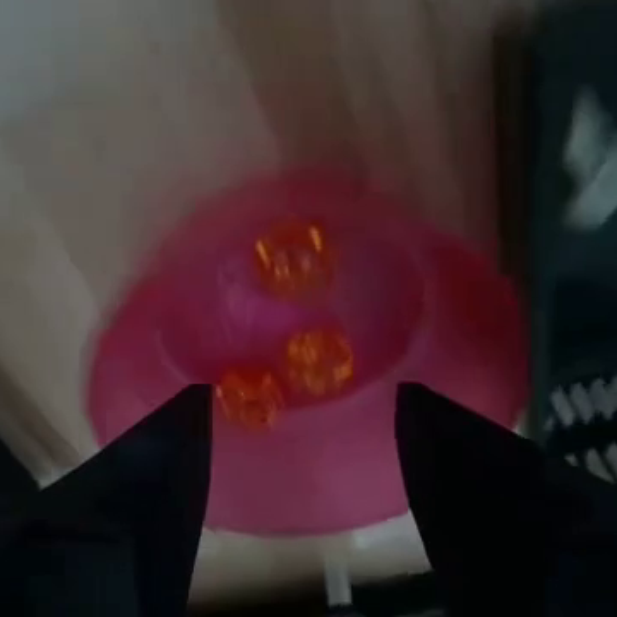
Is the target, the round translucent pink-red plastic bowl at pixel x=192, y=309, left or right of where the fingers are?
Confirmed: left.
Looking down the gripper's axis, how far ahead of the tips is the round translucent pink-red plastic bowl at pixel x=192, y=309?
7.2 centimetres from the fingertips.
